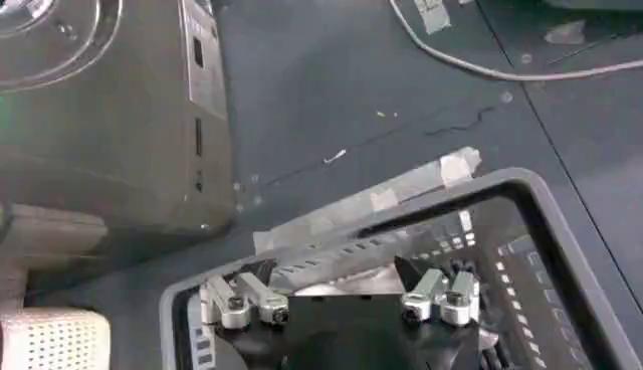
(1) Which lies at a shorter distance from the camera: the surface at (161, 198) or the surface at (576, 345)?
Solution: The surface at (576, 345)
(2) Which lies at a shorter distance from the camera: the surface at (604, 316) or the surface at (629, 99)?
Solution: The surface at (604, 316)
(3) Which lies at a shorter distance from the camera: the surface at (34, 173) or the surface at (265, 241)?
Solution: The surface at (34, 173)
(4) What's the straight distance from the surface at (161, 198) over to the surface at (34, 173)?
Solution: 15.0 cm
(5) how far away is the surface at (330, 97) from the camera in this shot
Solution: 59.1 cm
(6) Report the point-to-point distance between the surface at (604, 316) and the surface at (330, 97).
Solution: 48.4 cm
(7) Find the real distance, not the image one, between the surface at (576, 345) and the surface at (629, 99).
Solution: 33.8 cm
